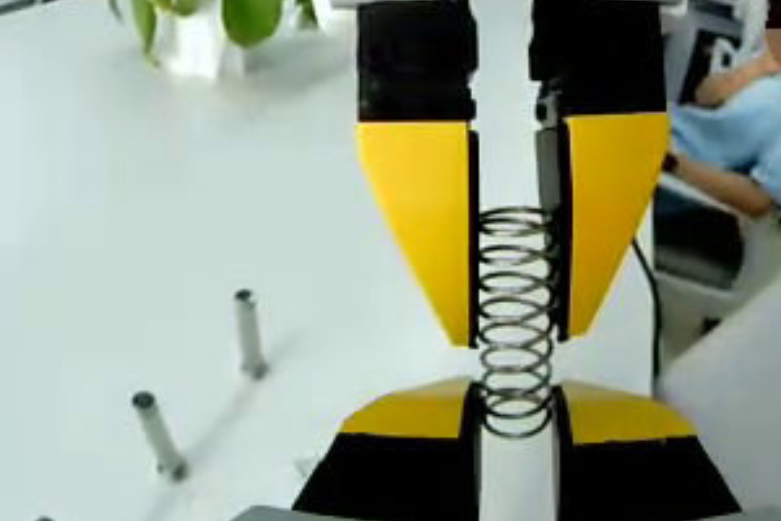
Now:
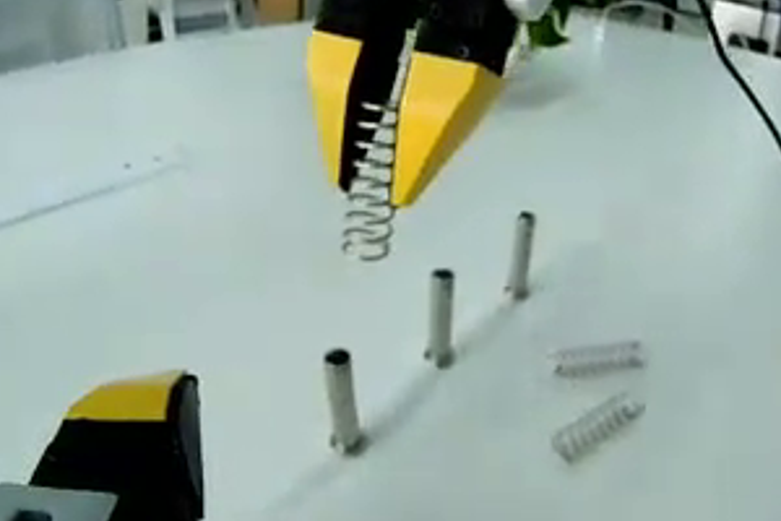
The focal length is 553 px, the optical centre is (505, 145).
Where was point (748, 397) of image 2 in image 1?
[524, 490]
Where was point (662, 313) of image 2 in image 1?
[423, 383]
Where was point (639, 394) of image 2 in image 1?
hidden
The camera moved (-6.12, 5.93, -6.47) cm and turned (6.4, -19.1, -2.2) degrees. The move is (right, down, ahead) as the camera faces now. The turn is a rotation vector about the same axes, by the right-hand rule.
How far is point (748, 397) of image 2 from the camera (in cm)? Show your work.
Same point in image 1: (524, 490)
Lens distortion: too large to triangulate
Depth ≈ 27.1 cm
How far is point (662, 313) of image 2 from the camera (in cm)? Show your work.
Same point in image 1: (423, 383)
Lens distortion: too large to triangulate
Depth ≈ 34.7 cm
